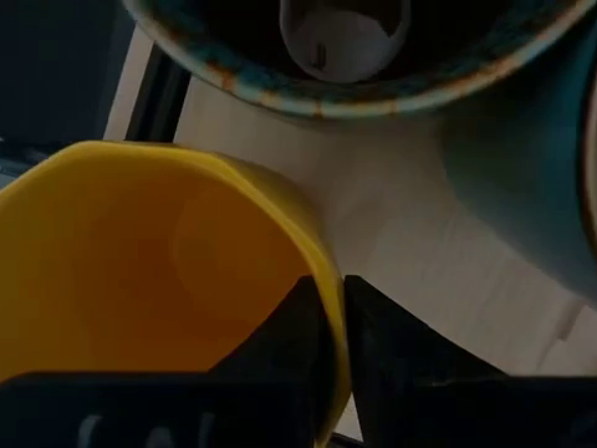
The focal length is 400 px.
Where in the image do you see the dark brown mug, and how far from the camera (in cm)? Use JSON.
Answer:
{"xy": [360, 50], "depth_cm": 17.1}

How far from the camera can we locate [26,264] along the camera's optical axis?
0.118 metres

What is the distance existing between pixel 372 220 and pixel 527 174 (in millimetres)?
101

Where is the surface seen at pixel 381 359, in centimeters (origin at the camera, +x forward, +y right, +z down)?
(7.1, 1.5, 2.4)

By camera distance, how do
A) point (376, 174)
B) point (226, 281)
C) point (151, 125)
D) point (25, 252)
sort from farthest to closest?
1. point (151, 125)
2. point (376, 174)
3. point (226, 281)
4. point (25, 252)

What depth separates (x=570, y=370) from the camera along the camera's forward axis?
0.230 m

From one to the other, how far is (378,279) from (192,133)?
11.0 centimetres

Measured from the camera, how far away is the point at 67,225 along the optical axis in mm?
125

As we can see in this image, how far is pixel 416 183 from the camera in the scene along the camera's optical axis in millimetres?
181

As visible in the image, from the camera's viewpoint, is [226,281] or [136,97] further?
[136,97]

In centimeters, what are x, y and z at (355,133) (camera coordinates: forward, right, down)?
(18.1, 2.5, -4.0)

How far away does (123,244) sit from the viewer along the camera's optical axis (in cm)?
14.6

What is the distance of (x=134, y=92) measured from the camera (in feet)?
0.707

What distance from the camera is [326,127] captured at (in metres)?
0.182

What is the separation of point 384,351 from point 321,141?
12.8 centimetres

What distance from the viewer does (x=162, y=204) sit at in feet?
0.483

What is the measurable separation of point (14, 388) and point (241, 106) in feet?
0.542

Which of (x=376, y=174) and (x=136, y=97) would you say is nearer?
(x=376, y=174)
